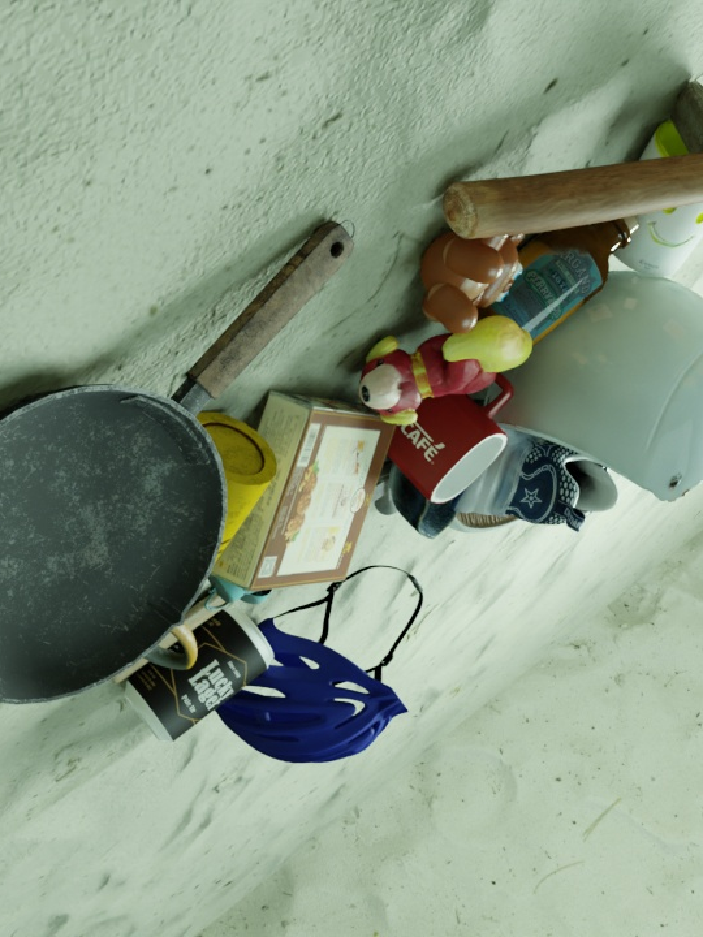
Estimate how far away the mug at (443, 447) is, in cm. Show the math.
Opposite edges: (408, 481), (512, 384)
True span ≈ 12.0 cm
Apparent span = √((512 − 408)² + (481 − 384)²) = 142 px
Focal length ≈ 1190 px
Distance from the camera = focal length × true span ÷ apparent span = 1190 × 12.0 ÷ 142 = 100.6 cm
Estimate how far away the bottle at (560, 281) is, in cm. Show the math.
Opposite edges: (604, 223), (534, 342)
True span ≈ 11.3 cm
Apparent span = √((604 − 534)² + (342 − 223)²) = 138 px
Distance from the camera = focal length × true span ÷ apparent span = 1190 × 11.3 ÷ 138 = 97.4 cm
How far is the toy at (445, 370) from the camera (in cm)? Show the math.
Opposite edges: (361, 402), (522, 328)
True span ≈ 13.7 cm
Apparent span = √((522 − 361)² + (402 − 328)²) = 177 px
Distance from the camera = focal length × true span ÷ apparent span = 1190 × 13.7 ÷ 177 = 92.1 cm
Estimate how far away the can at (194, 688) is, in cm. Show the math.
Opposite edges: (139, 715), (258, 627)
True span ≈ 13.8 cm
Apparent span = √((258 − 139)² + (715 − 627)²) = 148 px
Distance from the camera = focal length × true span ÷ apparent span = 1190 × 13.8 ÷ 148 = 111.0 cm
